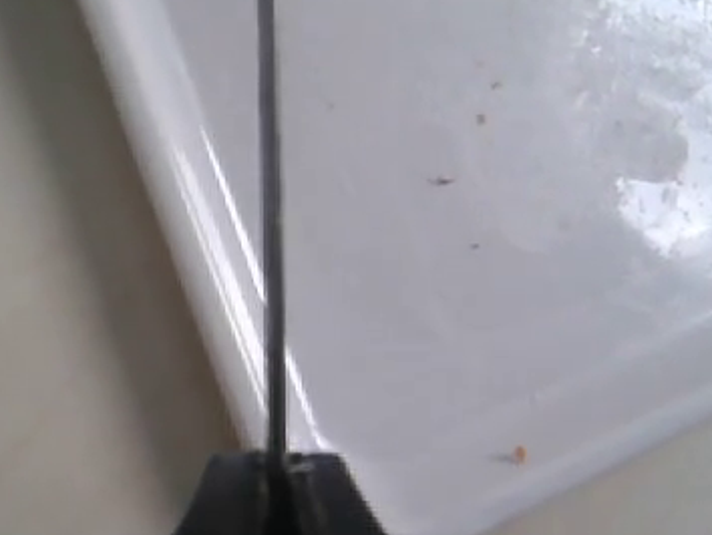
1. which is nearer, point 198,330 or point 590,513
point 198,330
2. From point 590,513, how far is point 602,419? Round it. Say it as you would aloud.
two centimetres
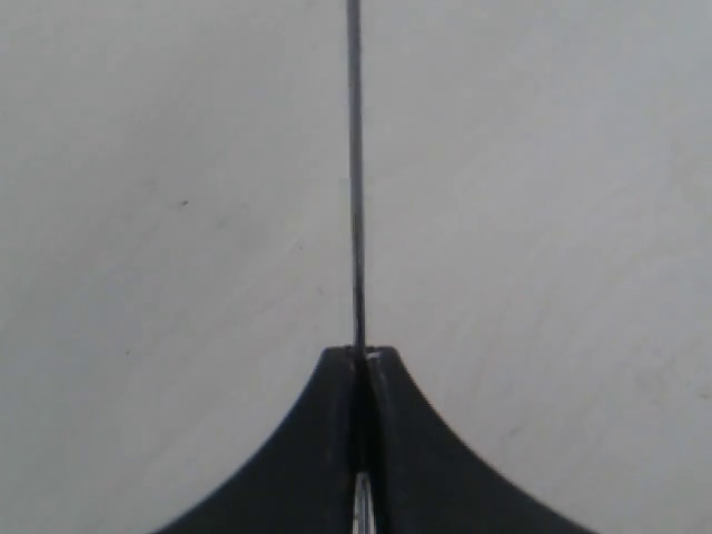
3. which is nearer, point 350,393 or point 438,237
point 350,393
4. From point 350,393, how far is point 146,424? Round it. Say it as you would aloud.
thirteen centimetres
